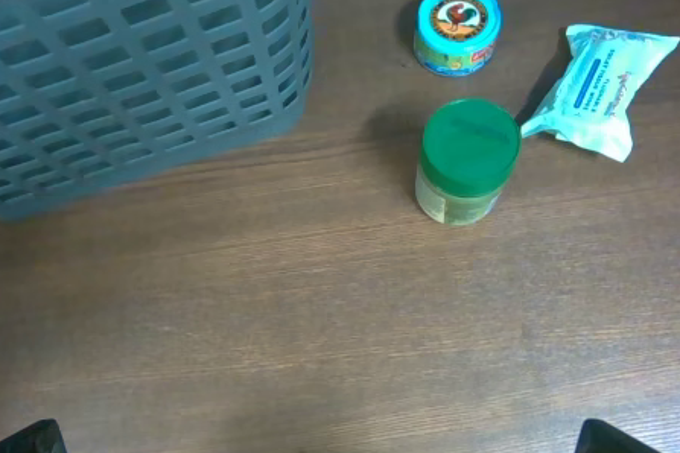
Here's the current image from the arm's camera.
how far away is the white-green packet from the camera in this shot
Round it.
About 16 in from the camera.
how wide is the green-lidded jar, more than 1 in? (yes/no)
yes
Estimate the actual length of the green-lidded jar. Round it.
Probably 4 in.
